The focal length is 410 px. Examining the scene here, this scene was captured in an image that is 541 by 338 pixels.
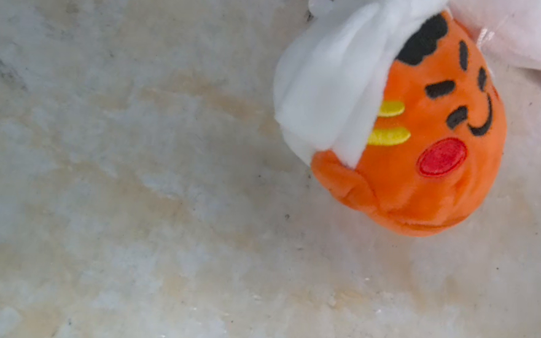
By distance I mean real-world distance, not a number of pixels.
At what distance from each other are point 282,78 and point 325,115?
20 mm

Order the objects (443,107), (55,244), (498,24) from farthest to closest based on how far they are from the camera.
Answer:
(55,244) > (498,24) > (443,107)

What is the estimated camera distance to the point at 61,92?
0.642 feet

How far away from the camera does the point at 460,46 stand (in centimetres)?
14.8

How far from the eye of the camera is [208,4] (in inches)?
8.13

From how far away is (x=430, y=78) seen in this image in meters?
0.139

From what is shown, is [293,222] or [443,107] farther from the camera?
[293,222]

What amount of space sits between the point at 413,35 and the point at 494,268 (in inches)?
4.50

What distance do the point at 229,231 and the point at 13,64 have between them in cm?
10.5

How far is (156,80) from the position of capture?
0.651ft

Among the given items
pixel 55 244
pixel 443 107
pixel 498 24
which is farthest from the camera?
pixel 55 244

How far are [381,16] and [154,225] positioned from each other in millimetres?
118

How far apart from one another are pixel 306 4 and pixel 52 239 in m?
0.145

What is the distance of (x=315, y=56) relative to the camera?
0.139m

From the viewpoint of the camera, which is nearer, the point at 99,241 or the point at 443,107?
the point at 443,107

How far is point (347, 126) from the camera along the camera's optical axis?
13.9cm

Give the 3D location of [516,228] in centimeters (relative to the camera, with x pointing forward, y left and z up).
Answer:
(19.0, -12.5, -2.7)

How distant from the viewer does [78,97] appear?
195mm

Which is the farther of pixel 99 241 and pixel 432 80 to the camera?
pixel 99 241

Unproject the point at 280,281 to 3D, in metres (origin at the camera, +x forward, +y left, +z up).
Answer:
(0.182, -0.005, -0.047)

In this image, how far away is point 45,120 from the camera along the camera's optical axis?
193 mm

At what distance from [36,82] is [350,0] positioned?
0.131 metres

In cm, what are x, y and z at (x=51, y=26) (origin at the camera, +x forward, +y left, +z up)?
(20.1, 8.6, 5.2)
